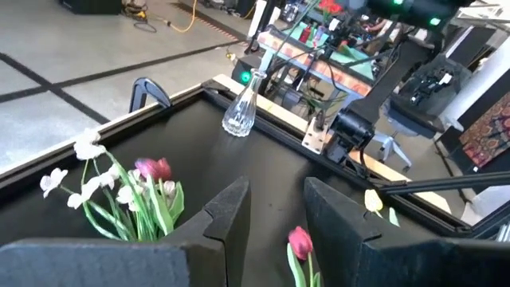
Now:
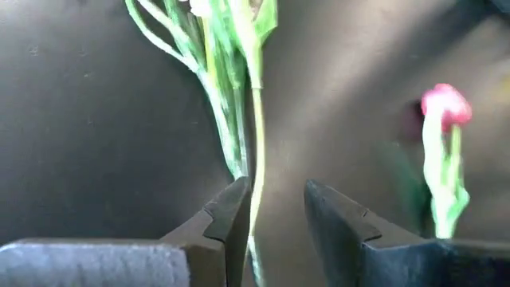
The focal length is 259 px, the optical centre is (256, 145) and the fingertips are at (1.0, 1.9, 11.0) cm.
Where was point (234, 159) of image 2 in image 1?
out of view
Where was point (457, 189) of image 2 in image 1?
out of view
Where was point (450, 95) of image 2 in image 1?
[300, 233]
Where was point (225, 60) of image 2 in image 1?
[150, 237]
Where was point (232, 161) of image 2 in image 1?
out of view
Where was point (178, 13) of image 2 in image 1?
[120, 211]
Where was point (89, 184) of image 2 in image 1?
out of view
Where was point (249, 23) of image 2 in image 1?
[165, 210]
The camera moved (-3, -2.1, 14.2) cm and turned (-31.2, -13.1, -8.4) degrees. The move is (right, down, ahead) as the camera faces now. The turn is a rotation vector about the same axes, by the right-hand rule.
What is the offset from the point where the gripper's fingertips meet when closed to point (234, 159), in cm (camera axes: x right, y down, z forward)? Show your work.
Match in image 1: out of view, so can't triangulate
Estimated depth: about 18.2 cm
Right of the camera = (x - centre x) * depth / focal length = (234 - 256) * 18.2 / 259 = -1.5 cm
Down from the camera = (y - centre y) * depth / focal length = (159 - 145) * 18.2 / 259 = 1.0 cm
Offset = (right, down, depth) - fingertips = (-1.5, 1.0, 18.2) - (1.0, 1.9, 11.0) = (-2.5, -0.9, 7.2) cm
If I closed now, would that point be between the fingertips? no
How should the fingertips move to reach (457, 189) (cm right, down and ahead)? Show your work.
Match in image 1: out of view, so can't triangulate
Estimated depth: about 22.3 cm
Right of the camera: about 17.6 cm
Down from the camera: about 3.8 cm
Offset = (right, down, depth) - fingertips = (17.6, 3.8, 22.3) - (1.0, 1.9, 11.0) = (16.6, 1.9, 11.3) cm
If I closed now, would that point be between the fingertips? no
